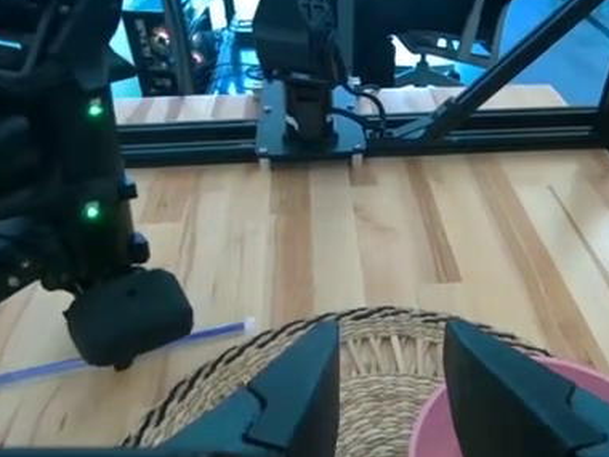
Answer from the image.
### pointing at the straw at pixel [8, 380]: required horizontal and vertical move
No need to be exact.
27 cm left, then 17 cm down

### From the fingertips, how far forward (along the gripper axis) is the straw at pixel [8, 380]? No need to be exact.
24 cm

